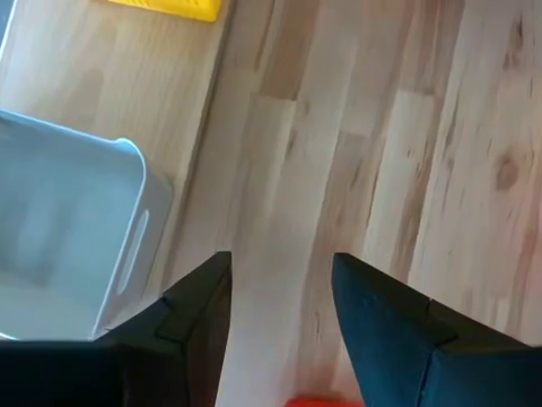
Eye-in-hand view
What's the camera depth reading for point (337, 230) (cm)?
33.7 centimeters
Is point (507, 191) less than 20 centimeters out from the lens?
no
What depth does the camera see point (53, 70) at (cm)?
32.7 centimeters
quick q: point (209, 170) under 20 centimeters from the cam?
no
